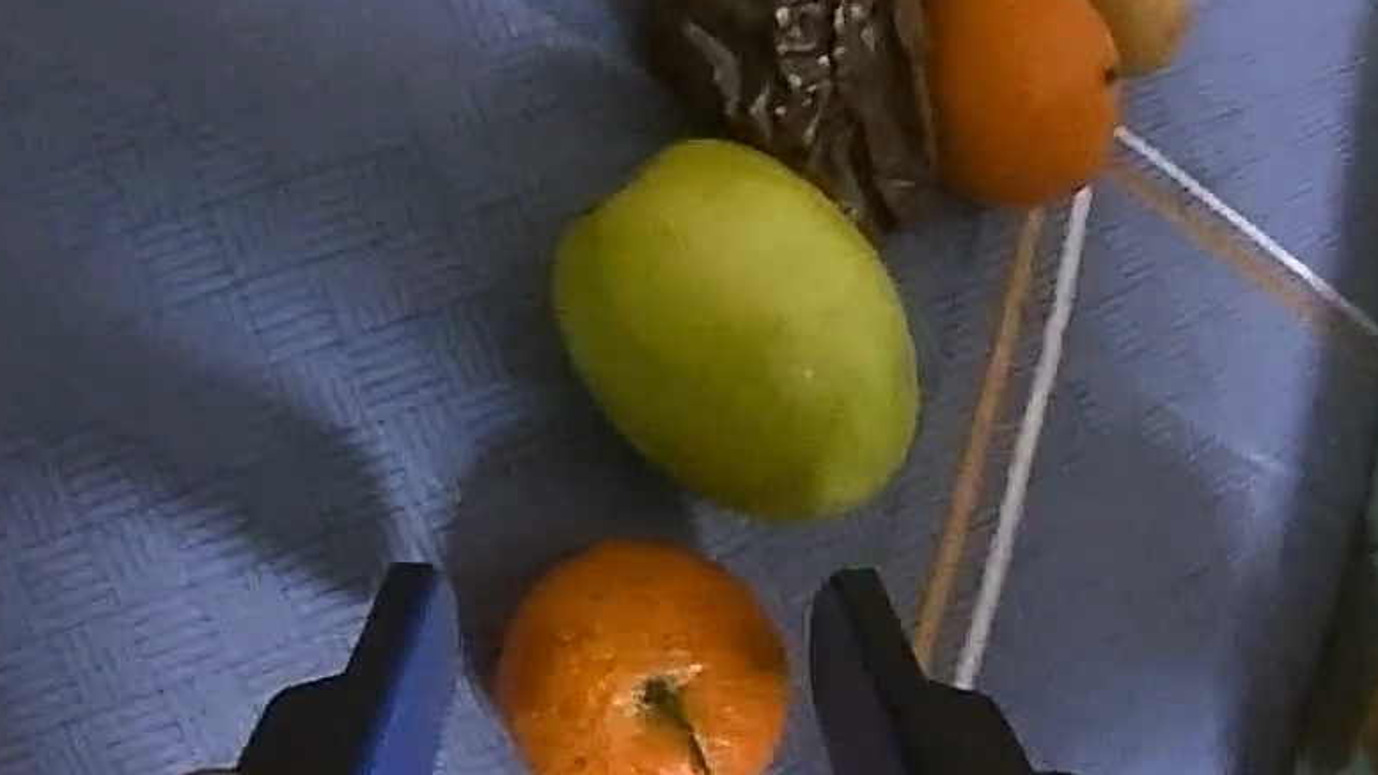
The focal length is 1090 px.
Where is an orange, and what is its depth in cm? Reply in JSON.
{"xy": [648, 671], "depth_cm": 11.9}
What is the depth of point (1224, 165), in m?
0.195
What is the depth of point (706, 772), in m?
0.119
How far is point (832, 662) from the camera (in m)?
0.104
